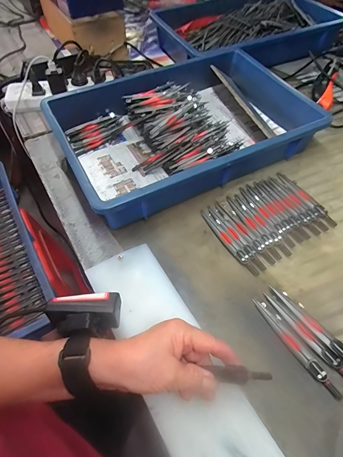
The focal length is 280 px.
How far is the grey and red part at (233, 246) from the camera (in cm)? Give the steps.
Endpoints: (203, 210), (256, 275)
Real size ≈ 12.4 cm
Size in pixels = √((256 - 203)² + (275 - 210)²) = 84 px
Distance from the camera = focal length × real size / size in pixels = 280 × 12.4 / 84 = 41.3 cm
